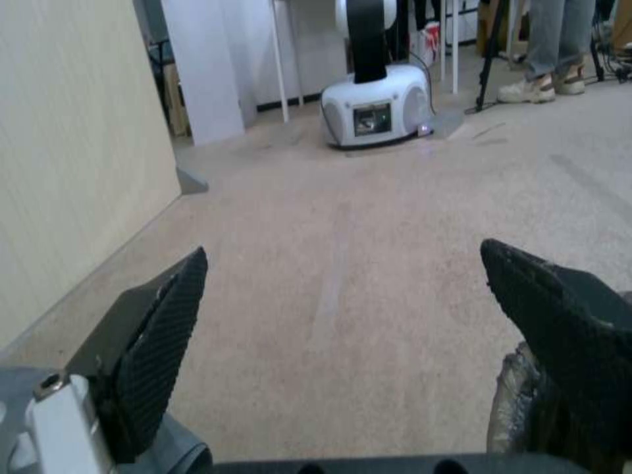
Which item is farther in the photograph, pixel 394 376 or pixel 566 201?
pixel 566 201

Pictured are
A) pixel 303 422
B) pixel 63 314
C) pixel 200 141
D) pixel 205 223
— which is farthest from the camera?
pixel 200 141

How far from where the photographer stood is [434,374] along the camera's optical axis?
0.484 metres

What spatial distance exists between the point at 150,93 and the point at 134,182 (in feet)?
0.839

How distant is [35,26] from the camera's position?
76.0 cm

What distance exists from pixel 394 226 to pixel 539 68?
4.006 ft

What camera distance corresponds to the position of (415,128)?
141.0cm

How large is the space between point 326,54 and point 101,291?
2.042m

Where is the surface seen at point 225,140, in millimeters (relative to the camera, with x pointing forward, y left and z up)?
(2026, 564, 456)

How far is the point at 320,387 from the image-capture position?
497 mm

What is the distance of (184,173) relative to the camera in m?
1.284

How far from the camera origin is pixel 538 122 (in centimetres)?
132.0

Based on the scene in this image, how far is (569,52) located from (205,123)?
1.940 m

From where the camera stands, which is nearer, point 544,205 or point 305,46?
point 544,205

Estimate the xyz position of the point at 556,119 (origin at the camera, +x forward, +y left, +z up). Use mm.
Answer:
(1327, -990, 365)

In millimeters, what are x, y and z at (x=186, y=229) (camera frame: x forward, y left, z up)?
(1045, 417, 20)

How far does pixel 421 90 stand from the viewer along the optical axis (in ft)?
4.566

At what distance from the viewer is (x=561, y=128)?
1236 mm

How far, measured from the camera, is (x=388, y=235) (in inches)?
32.34

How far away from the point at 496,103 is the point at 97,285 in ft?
5.895

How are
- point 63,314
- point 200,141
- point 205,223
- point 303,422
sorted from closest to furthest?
1. point 303,422
2. point 63,314
3. point 205,223
4. point 200,141

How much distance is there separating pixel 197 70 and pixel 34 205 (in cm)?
131.2

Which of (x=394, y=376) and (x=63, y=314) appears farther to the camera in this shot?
(x=63, y=314)
